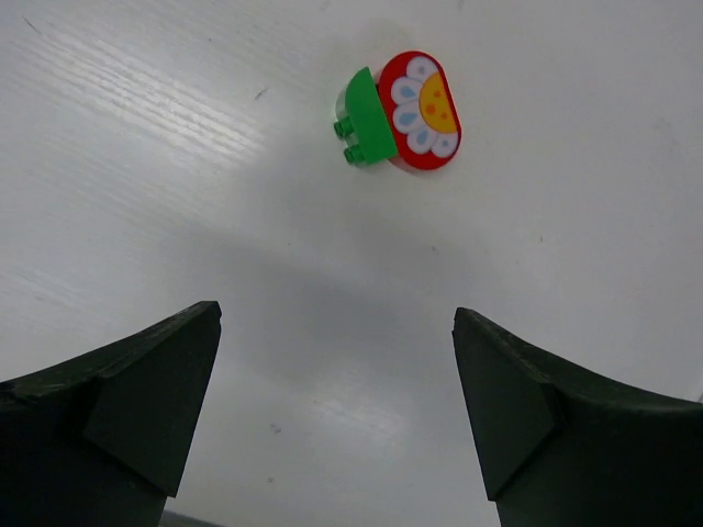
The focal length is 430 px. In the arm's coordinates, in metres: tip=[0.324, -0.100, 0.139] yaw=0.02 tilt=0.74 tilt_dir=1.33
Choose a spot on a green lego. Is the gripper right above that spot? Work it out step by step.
Green lego: at (365, 121)
Going straight down, the gripper lands at: (296, 259)
Gap right in the image ≈ 0.034 m
Gap up in the image ≈ 0.078 m
Image right, in the arm's axes = (cos(yaw), sin(yaw)) = (cos(0.02), sin(0.02)) = (1.000, 0.020)
Image up, in the arm's axes = (-sin(yaw), cos(yaw)) = (-0.020, 1.000)
Move = gap right × image right + gap up × image up = 0.034 × (1.000, 0.020) + 0.078 × (-0.020, 1.000) = (0.032, 0.079) m
Goal = tip + move = (0.324, -0.100) + (0.032, 0.079) = (0.356, -0.021) m
Distance to move = √(0.032² + 0.079²) = 0.085 m
Lined up (within 0.02 m)? 0.085 ≥ 0.02, so no
